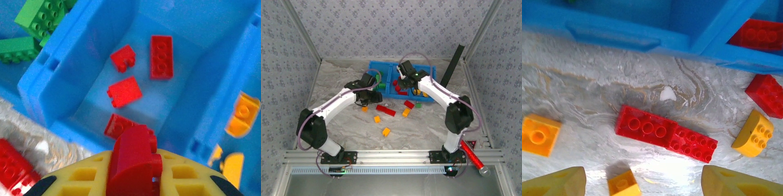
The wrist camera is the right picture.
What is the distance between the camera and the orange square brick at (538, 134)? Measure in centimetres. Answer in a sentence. From the lens, the orange square brick at (538, 134) is about 16.8 centimetres away.
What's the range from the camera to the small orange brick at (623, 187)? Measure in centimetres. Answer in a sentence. The small orange brick at (623, 187) lies at roughly 19.0 centimetres from the camera.
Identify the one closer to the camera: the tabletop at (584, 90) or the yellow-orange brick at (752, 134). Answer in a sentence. Weighing the tabletop at (584, 90) against the yellow-orange brick at (752, 134) for camera distance, the nearer is the tabletop.
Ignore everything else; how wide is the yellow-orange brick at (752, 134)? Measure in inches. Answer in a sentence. The physical width of the yellow-orange brick at (752, 134) comes out to 1.4 inches.
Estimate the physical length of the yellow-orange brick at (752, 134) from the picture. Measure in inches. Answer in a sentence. From one end to the other, the yellow-orange brick at (752, 134) is roughly 2.3 inches.
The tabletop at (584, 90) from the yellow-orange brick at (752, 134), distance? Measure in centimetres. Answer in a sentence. The yellow-orange brick at (752, 134) lies at a distance from the tabletop at (584, 90) of about 22.2 centimetres.
